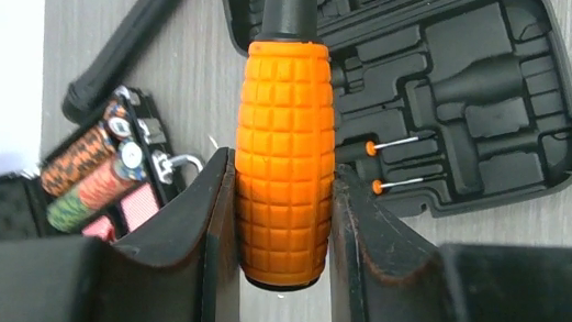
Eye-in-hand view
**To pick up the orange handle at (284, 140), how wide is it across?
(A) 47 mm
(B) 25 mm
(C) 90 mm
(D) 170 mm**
B

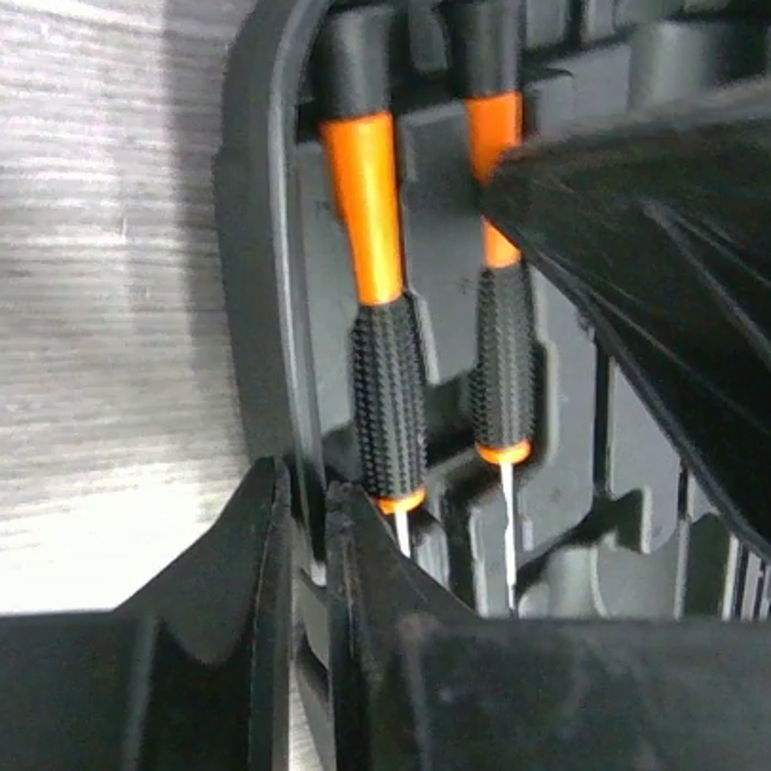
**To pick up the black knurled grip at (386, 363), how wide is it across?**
12 mm

